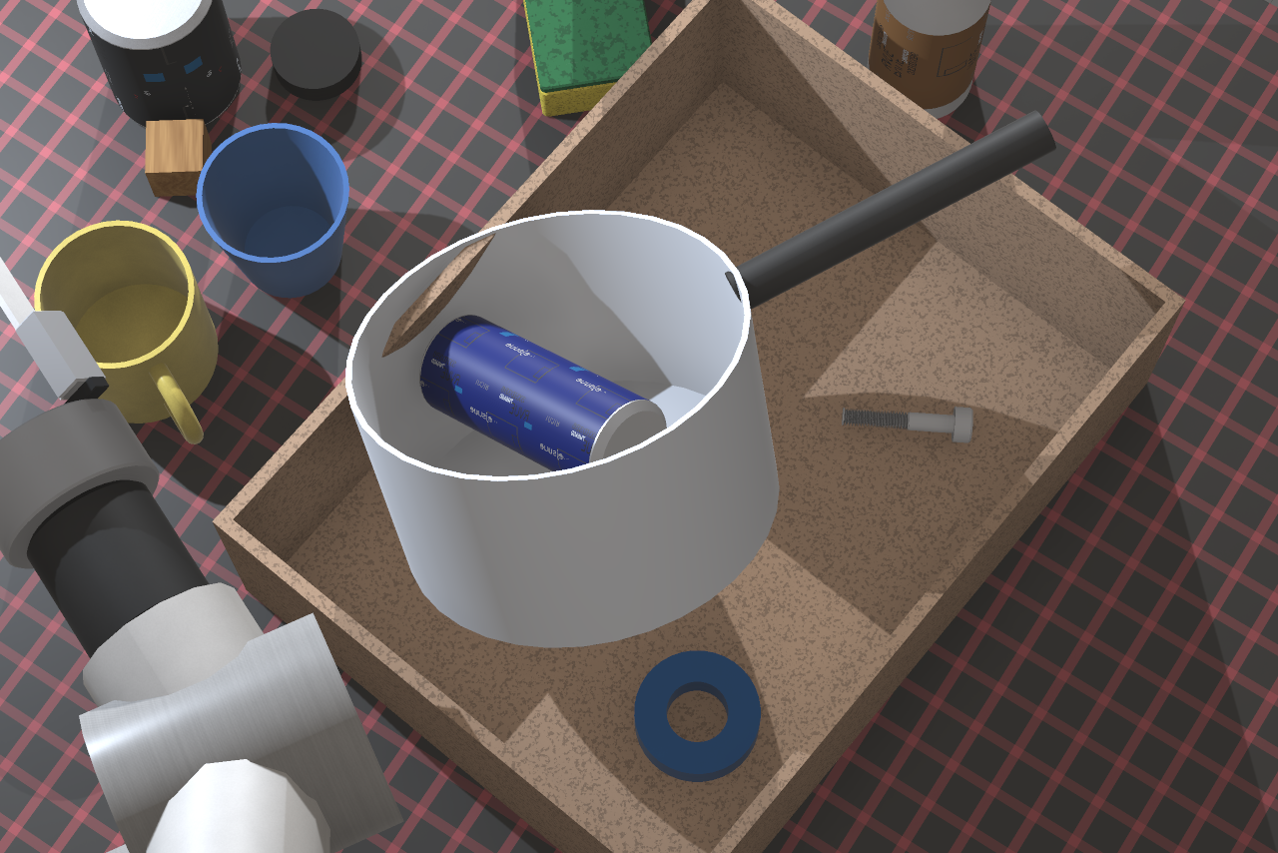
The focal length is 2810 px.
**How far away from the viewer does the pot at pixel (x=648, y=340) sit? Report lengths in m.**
1.48 metres

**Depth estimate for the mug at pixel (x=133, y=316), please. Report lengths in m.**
1.55 metres

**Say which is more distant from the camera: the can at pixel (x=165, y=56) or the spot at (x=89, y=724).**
the can at pixel (x=165, y=56)

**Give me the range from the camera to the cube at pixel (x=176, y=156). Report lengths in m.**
1.55 metres

